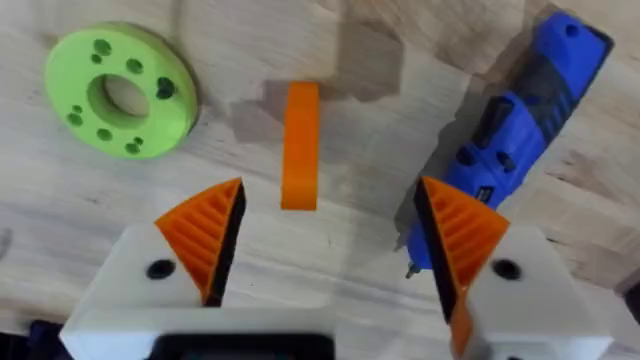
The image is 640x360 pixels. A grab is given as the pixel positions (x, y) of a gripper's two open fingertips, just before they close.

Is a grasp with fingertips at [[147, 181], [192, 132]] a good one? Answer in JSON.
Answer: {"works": false, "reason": "finger_hits_object"}

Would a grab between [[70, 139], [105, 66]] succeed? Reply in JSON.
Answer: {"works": false, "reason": "finger_hits_object"}

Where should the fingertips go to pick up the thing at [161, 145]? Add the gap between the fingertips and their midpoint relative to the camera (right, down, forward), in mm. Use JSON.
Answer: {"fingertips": [[52, 21], [126, 88]], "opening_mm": 52, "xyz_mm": [-147, -75, 231]}

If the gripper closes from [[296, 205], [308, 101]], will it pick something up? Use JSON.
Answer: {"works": true}

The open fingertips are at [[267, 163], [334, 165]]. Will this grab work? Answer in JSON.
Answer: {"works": true}

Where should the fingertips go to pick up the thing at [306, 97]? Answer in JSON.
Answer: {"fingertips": [[265, 149], [336, 150]]}

